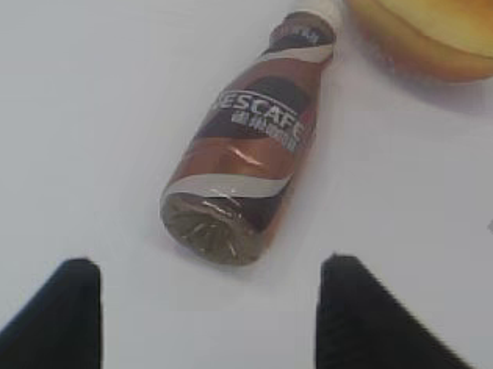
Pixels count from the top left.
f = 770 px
### What's the z-distance of the bottle from the camera? Measure in centimeters.
Measured from the camera, the bottle is 36.7cm away.

### The bottle: how wide? Measure in centimeters.
The estimated width of the bottle is 5.4cm.

